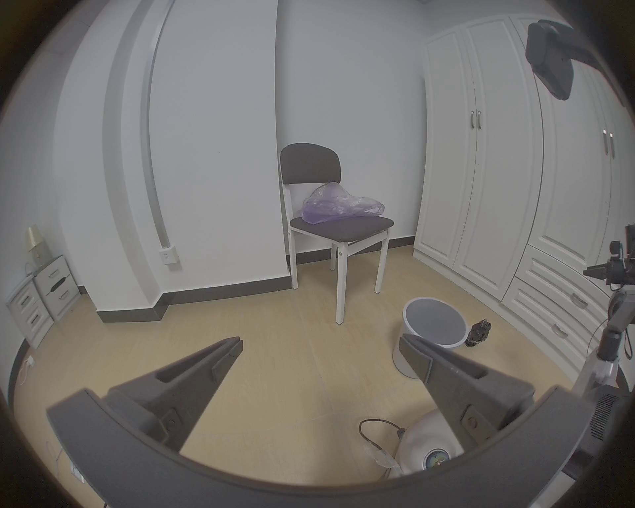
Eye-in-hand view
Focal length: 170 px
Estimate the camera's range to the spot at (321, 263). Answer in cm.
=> 130.1 cm.
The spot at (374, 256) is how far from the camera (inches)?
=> 54.8 in.
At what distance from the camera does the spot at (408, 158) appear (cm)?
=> 120.6 cm.
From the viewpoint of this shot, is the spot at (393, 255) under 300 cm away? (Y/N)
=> Y.
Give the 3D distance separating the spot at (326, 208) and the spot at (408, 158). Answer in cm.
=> 105.4 cm.
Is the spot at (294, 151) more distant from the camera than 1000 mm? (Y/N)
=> N.
